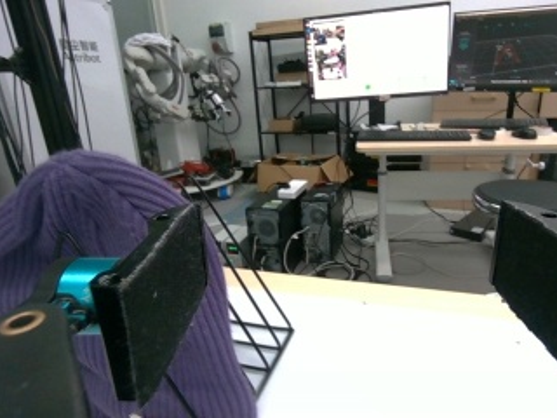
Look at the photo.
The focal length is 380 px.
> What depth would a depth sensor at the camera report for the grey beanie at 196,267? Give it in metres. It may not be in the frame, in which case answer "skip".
skip
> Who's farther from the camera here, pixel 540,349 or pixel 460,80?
pixel 460,80
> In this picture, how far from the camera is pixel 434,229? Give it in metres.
2.197m
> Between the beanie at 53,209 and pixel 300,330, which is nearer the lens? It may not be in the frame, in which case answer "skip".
the beanie at 53,209
